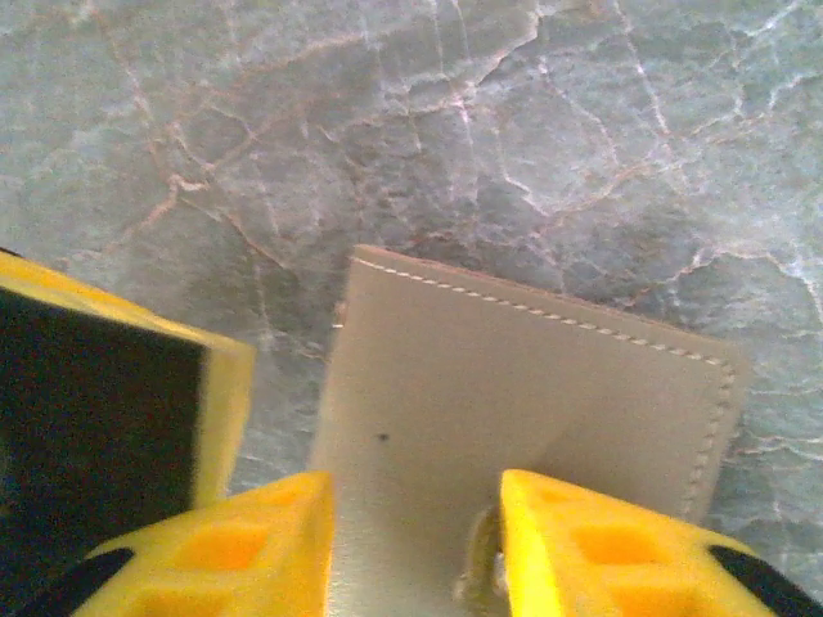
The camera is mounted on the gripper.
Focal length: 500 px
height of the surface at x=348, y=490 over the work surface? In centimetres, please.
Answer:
~1.6 centimetres
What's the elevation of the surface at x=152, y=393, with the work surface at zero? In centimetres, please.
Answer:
~5.7 centimetres
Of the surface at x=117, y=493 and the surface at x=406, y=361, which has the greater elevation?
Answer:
the surface at x=117, y=493
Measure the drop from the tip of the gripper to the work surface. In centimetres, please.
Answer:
~2.5 centimetres
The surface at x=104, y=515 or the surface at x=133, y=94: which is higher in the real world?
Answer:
the surface at x=104, y=515
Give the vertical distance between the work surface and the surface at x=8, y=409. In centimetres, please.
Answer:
~7.5 centimetres
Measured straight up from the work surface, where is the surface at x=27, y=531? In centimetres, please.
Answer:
~7.2 centimetres
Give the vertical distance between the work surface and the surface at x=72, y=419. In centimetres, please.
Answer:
~6.8 centimetres
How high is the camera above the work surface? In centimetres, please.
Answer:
~11.0 centimetres
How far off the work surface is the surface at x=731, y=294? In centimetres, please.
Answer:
~0.0 centimetres
